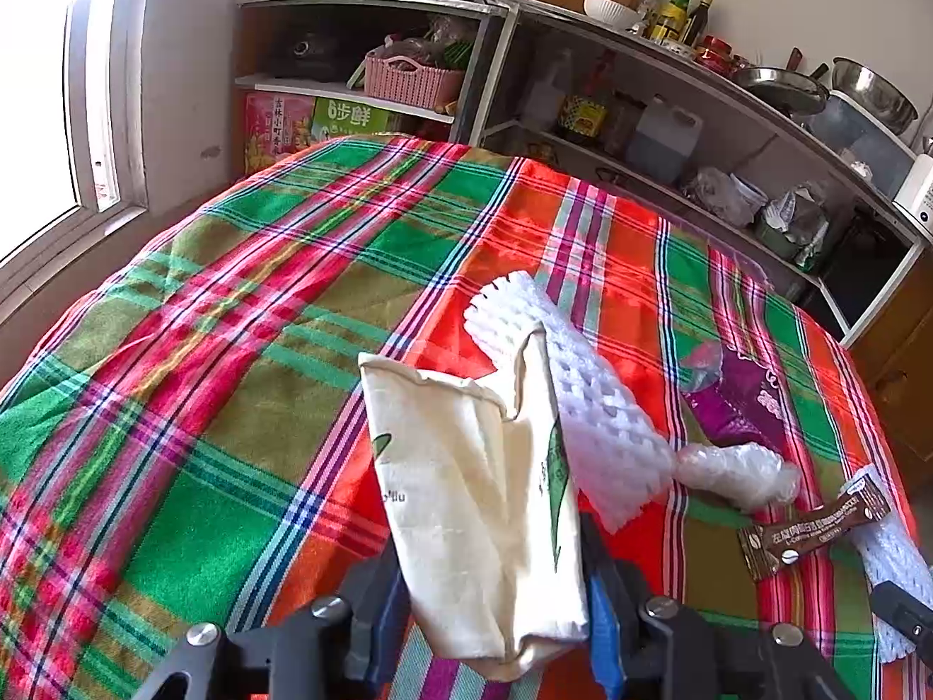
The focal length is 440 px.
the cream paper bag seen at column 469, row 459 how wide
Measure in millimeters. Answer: 43 millimeters
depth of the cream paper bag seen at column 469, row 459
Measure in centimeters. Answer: 10.6 centimeters
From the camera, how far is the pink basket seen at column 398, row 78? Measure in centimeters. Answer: 70.3 centimeters
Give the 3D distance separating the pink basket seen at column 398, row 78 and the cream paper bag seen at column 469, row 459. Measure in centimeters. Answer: 94.6 centimeters
